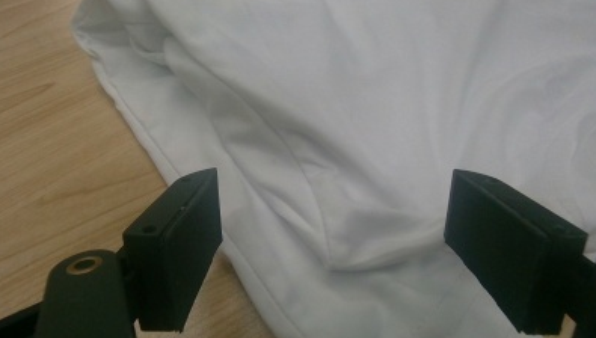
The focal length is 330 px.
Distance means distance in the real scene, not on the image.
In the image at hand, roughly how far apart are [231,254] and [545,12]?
23.2 centimetres

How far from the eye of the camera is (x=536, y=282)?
0.06m

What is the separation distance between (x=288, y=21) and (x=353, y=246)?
12.1cm

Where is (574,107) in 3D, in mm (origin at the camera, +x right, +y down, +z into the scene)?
(137, -30, 158)

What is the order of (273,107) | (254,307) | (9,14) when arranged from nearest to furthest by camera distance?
(254,307) < (273,107) < (9,14)

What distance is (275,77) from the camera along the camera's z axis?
0.476ft

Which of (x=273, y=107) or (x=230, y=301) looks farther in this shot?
(x=273, y=107)

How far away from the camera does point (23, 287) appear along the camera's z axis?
107mm

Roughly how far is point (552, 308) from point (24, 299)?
0.14 metres

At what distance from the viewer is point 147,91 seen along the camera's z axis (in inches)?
6.01

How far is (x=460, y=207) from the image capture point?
0.286 ft

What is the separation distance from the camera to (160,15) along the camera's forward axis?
141mm

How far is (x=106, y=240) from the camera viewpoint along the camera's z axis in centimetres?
11.6

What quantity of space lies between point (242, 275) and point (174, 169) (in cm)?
5.1

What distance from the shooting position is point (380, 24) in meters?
0.18

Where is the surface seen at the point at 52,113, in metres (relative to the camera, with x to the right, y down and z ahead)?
(-0.107, -0.024, 0.144)

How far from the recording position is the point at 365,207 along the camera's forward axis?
12.6 centimetres

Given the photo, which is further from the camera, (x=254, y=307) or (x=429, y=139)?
(x=429, y=139)

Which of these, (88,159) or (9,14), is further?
(9,14)

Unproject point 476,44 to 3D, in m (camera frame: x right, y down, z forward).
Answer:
(0.099, -0.069, 0.179)

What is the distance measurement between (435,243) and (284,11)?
0.448 ft

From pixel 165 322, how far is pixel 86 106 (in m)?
0.12

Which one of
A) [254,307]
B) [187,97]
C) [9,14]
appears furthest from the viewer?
[9,14]
